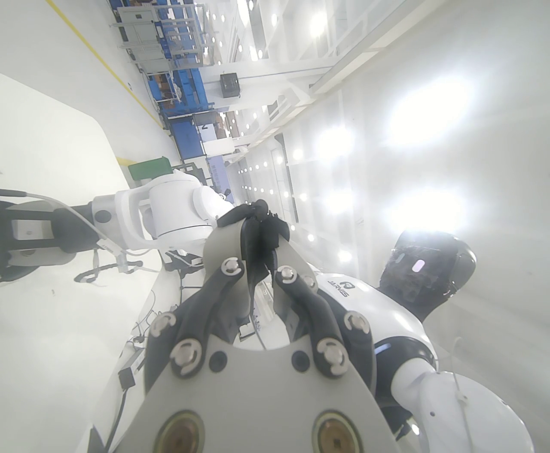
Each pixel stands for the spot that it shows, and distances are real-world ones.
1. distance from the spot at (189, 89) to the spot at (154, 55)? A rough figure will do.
About 0.8 metres.
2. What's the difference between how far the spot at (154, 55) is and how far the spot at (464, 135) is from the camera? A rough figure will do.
About 2.3 metres.
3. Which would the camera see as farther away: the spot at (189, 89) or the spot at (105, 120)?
The spot at (189, 89).
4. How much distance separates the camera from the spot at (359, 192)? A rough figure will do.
About 3.3 metres.
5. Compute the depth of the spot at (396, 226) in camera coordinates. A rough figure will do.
About 2.7 metres.
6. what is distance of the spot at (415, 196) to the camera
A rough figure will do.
About 2.4 metres.
